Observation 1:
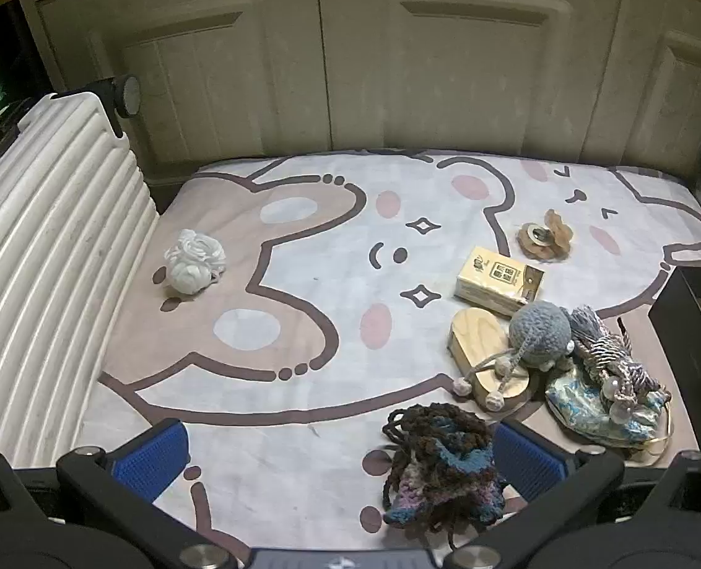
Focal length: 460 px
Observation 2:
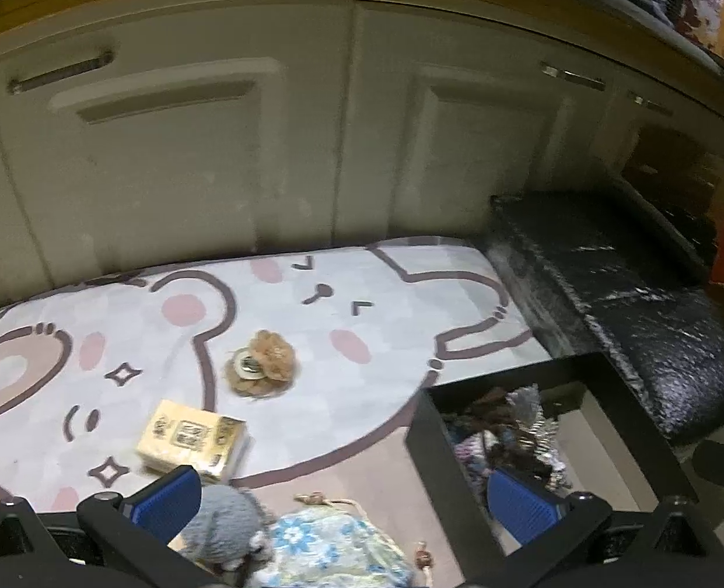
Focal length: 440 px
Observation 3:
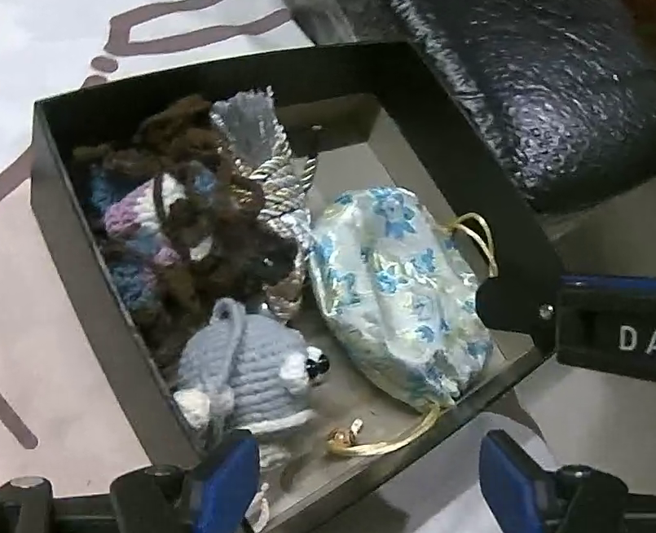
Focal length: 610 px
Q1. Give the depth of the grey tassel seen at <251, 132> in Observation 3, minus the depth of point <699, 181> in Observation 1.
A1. -28.0 centimetres

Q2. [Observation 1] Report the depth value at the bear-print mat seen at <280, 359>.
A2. approximately 39.1 centimetres

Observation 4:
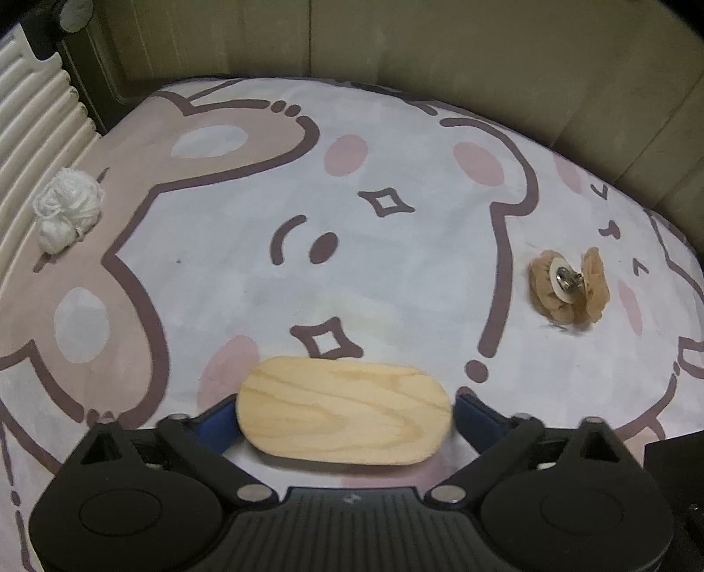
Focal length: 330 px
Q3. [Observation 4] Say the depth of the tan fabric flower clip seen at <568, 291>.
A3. approximately 17.2 centimetres

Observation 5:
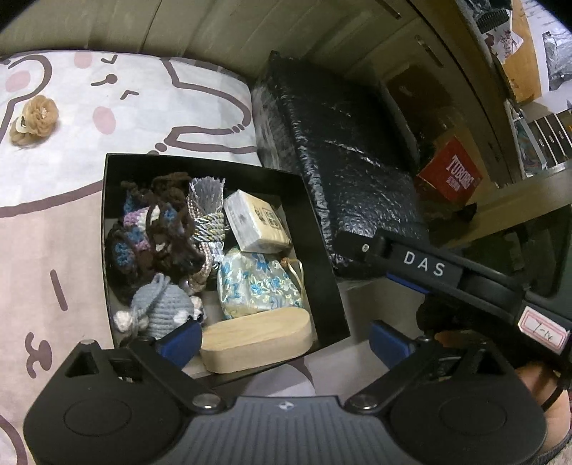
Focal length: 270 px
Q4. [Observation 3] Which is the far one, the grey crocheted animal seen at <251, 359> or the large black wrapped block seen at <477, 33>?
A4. the large black wrapped block

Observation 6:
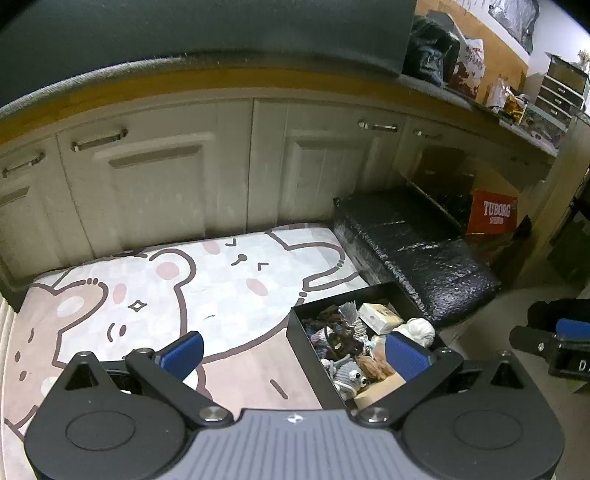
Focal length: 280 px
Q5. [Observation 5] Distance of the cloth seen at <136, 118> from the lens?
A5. approximately 24.4 centimetres

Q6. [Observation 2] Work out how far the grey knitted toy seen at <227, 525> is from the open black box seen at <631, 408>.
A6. approximately 34.1 centimetres

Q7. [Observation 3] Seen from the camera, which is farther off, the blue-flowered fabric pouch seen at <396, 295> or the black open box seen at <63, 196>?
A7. the blue-flowered fabric pouch

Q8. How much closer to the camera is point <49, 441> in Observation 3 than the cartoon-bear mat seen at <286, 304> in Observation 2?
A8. 23.2 centimetres

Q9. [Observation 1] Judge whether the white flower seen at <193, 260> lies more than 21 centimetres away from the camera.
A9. yes

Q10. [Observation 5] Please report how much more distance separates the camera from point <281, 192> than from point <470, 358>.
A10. approximately 22.3 centimetres

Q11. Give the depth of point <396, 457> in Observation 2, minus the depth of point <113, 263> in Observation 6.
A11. -14.2 centimetres

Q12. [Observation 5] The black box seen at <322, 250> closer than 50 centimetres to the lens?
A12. yes

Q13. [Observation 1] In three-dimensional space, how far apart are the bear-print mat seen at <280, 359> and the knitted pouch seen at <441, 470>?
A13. approximately 18.1 centimetres

